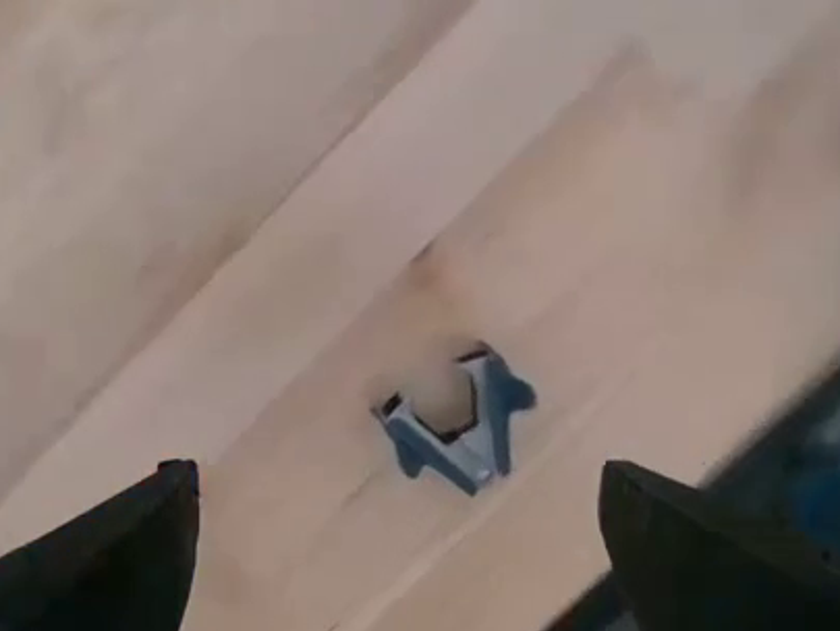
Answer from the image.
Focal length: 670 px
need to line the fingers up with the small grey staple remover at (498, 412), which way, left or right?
right
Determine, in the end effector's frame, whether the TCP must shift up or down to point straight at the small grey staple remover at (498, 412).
down
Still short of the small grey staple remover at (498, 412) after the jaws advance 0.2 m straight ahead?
no
